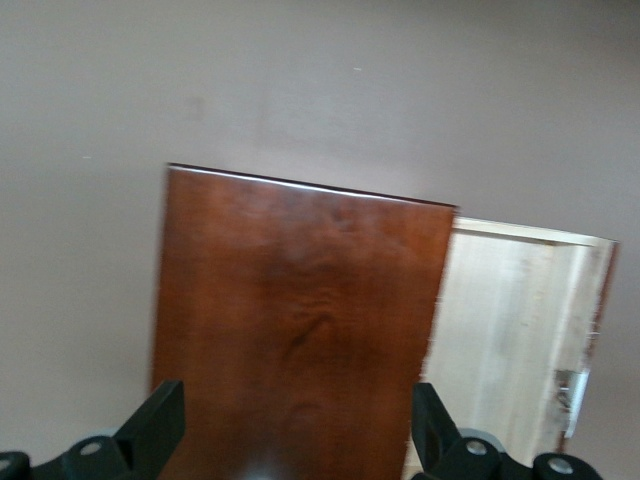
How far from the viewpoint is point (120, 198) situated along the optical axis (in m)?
0.544

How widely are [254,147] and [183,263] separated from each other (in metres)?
0.241

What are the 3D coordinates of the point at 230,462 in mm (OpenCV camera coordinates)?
(-91, 213, 376)

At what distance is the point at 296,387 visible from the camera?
36.3 cm

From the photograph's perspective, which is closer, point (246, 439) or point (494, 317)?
point (246, 439)

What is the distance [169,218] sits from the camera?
0.338m

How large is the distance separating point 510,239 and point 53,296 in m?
0.627

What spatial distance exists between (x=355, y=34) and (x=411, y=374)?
426 mm

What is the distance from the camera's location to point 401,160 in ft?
1.749

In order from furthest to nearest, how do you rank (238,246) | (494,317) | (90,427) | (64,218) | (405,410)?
1. (90,427)
2. (64,218)
3. (494,317)
4. (405,410)
5. (238,246)

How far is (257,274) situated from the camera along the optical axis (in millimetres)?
346

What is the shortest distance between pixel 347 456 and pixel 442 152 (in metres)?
0.393

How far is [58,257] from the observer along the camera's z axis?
1.828 feet

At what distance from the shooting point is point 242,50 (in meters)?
0.511

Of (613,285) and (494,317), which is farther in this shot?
(613,285)

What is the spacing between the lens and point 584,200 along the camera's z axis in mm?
541

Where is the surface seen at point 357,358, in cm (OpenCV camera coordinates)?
(3.2, 10.6, 35.8)

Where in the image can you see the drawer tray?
(509, 339)
